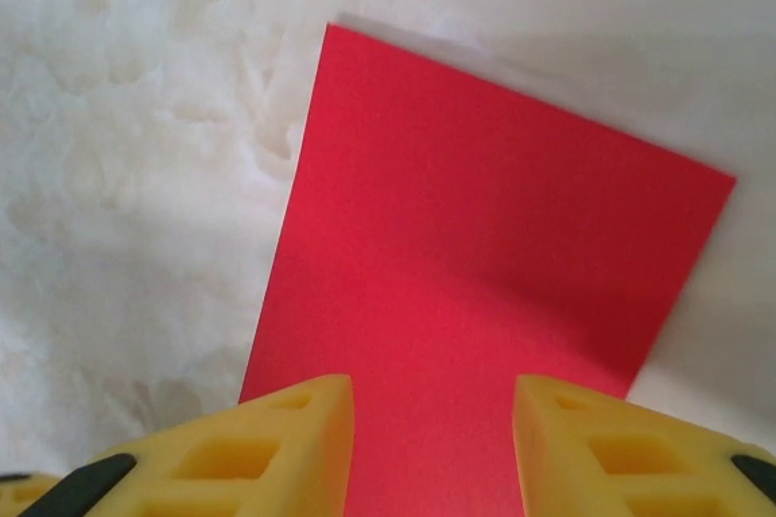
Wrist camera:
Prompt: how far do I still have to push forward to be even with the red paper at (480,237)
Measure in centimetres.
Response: 3.3 centimetres

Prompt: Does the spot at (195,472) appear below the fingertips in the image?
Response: yes

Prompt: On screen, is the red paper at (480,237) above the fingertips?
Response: yes

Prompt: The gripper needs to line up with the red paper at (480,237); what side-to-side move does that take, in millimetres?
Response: right: 10 millimetres

